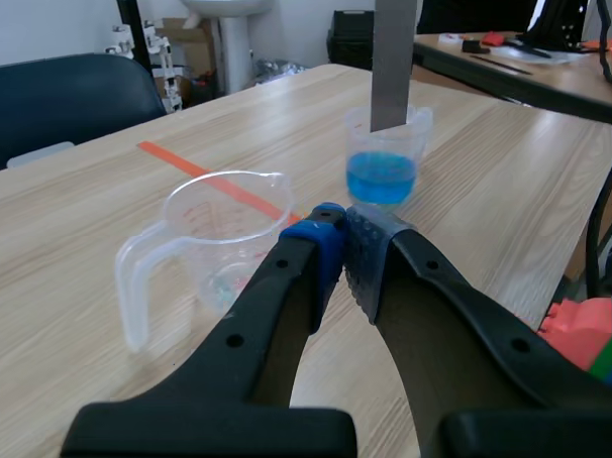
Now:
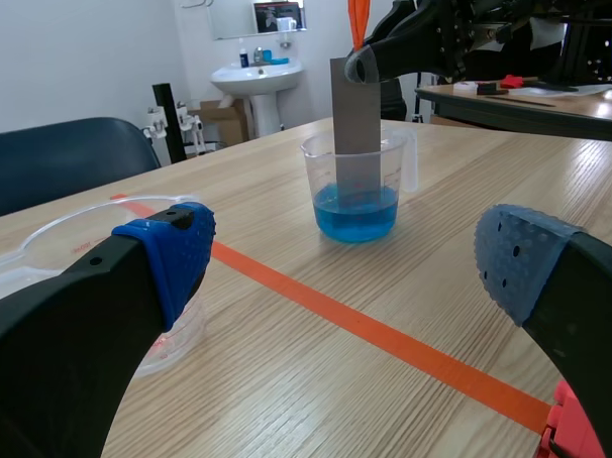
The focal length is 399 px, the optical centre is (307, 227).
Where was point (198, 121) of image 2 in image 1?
[167, 44]
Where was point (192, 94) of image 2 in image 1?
[154, 8]
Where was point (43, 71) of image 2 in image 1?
out of view
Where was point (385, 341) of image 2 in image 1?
hidden
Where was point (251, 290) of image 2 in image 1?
hidden
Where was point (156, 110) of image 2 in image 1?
[121, 29]
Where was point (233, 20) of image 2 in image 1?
out of view
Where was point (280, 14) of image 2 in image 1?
out of view
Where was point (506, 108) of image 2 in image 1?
[489, 71]
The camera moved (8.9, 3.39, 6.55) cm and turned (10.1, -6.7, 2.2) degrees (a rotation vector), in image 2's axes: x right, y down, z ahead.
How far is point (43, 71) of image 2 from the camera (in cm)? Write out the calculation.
Same point in image 1: out of view, so can't triangulate
Depth by eye ≈ 182.1 cm
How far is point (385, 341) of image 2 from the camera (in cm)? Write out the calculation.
Same point in image 1: hidden, so can't triangulate
Depth by eye ≈ 24.6 cm
